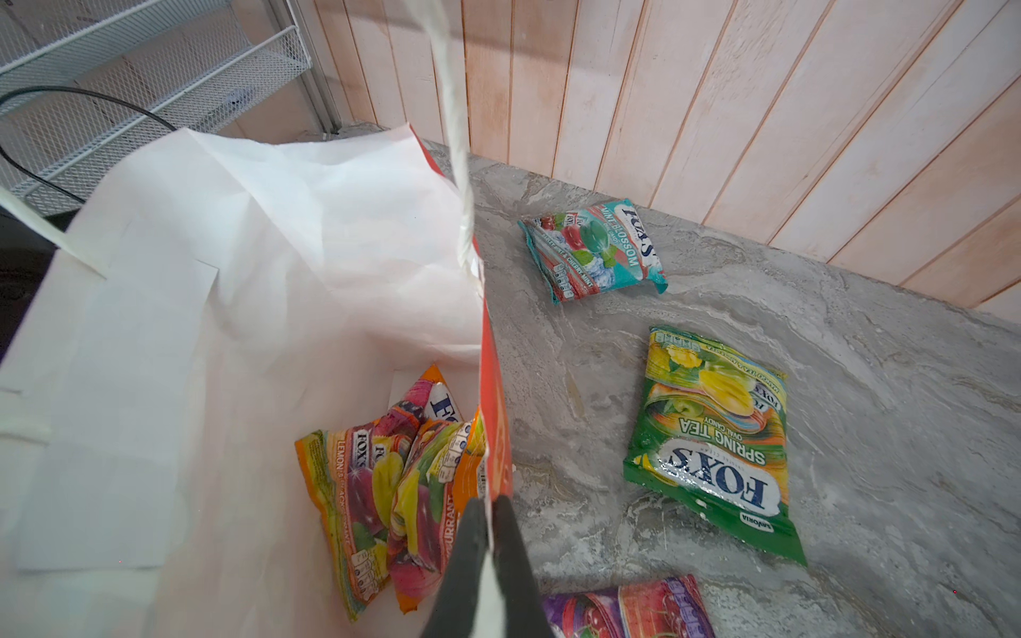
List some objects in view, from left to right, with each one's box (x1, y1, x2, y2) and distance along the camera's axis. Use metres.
- yellow candy bag: [295, 365, 459, 622], 0.260 m
- teal candy bag: [518, 199, 667, 303], 0.409 m
- green candy bag: [624, 326, 806, 565], 0.303 m

